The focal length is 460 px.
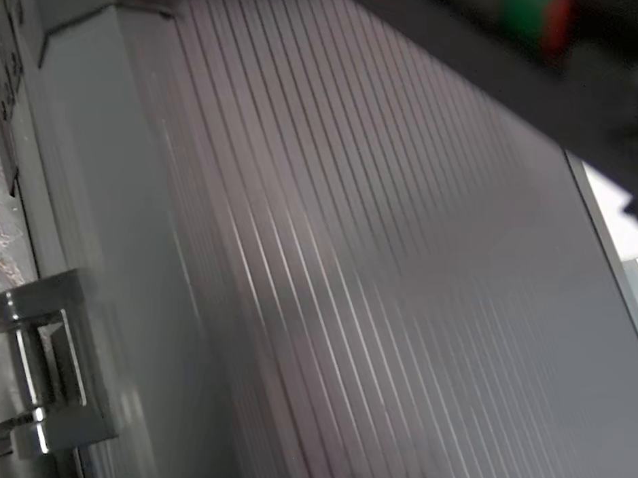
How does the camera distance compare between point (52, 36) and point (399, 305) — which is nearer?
point (52, 36)

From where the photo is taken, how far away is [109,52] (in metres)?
0.086

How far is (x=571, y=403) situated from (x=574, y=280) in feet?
0.156

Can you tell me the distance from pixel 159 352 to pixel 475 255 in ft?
0.342

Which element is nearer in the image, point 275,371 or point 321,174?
point 275,371

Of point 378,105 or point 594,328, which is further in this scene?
point 594,328

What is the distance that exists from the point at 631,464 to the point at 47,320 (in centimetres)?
19.4

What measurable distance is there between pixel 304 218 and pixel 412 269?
3.7cm

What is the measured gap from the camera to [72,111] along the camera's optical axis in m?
0.086

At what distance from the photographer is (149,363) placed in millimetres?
78

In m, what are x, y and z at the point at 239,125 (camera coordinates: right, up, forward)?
(-0.018, 0.023, 0.100)

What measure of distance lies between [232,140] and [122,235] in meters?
0.030

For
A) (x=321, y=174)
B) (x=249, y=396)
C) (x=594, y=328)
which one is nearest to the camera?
(x=249, y=396)

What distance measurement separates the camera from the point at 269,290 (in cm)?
9.1

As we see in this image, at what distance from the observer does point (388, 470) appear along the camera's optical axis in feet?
0.317

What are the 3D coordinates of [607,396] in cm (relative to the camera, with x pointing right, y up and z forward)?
(10.0, -5.3, 17.8)

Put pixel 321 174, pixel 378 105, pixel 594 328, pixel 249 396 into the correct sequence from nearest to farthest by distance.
pixel 249 396 < pixel 321 174 < pixel 378 105 < pixel 594 328

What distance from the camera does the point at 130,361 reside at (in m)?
0.078

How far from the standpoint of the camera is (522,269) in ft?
0.546

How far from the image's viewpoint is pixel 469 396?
12.5 cm

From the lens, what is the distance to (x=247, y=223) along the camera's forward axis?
0.304 ft

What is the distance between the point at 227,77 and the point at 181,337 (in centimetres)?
5.5

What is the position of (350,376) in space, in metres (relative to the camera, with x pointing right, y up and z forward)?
(0.006, -0.028, 0.098)
